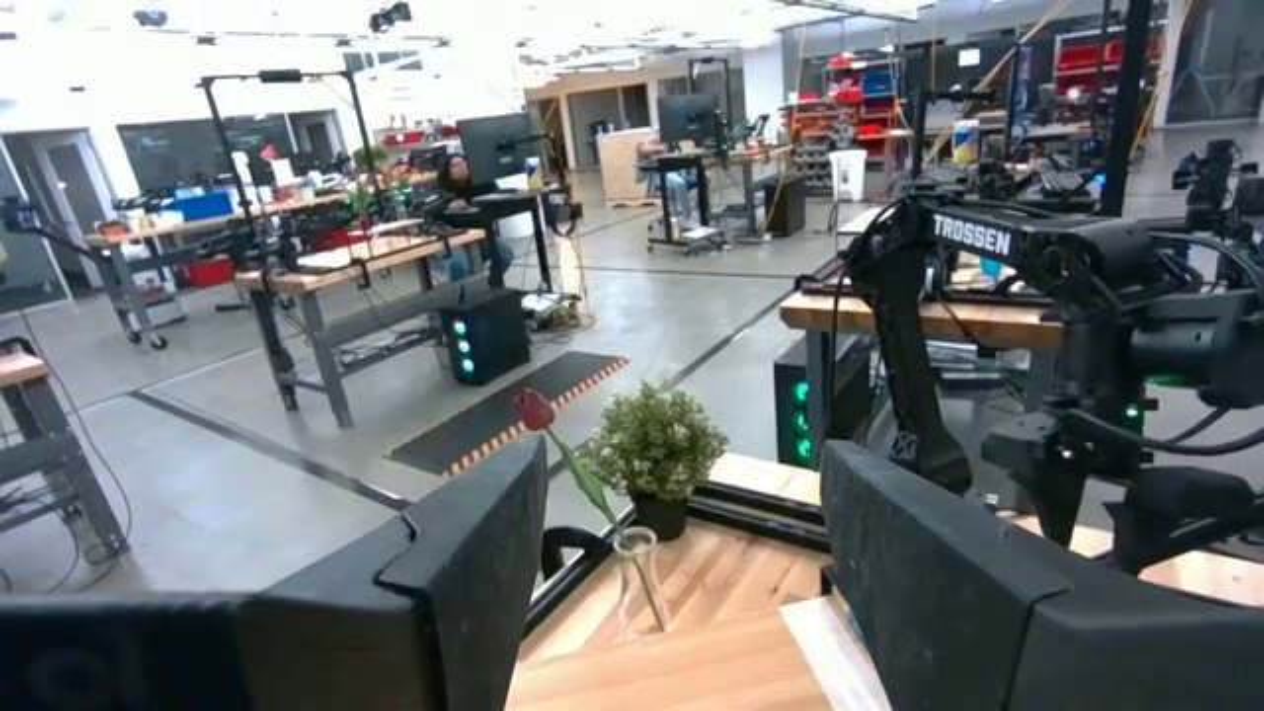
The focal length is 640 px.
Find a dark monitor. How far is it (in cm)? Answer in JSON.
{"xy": [498, 145], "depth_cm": 447.7}
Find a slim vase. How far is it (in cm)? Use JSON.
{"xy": [642, 611], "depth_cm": 76.3}
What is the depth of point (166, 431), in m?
3.714
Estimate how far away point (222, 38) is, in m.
5.121
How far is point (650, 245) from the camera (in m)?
6.316
